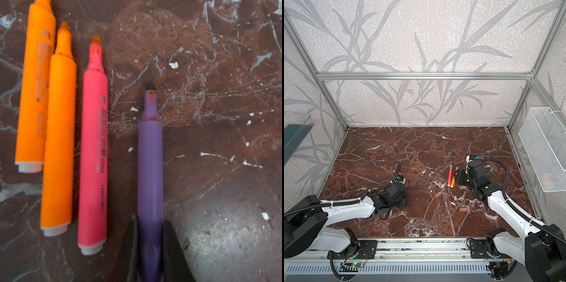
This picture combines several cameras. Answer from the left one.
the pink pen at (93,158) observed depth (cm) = 8.9
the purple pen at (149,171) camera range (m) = 0.088
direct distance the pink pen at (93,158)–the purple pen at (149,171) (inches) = 1.3
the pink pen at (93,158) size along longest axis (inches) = 4.9
